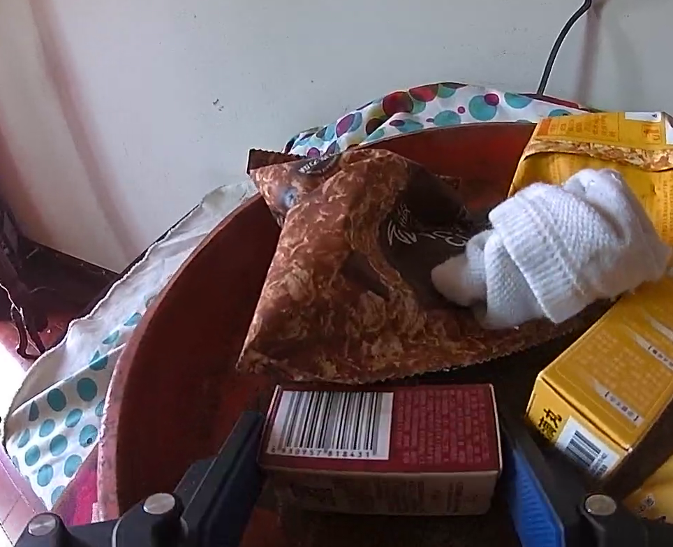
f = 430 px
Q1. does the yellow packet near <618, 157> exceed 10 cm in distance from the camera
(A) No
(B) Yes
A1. B

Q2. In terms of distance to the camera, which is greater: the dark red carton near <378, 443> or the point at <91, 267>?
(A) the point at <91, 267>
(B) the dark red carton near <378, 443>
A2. A

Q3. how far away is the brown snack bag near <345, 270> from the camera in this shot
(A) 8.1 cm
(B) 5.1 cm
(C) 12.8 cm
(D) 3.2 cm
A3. C

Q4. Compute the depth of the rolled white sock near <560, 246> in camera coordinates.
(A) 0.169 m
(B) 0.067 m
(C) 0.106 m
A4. C

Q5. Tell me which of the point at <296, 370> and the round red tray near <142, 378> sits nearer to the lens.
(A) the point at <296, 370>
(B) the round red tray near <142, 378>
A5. A

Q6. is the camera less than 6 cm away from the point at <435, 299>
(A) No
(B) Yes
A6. A

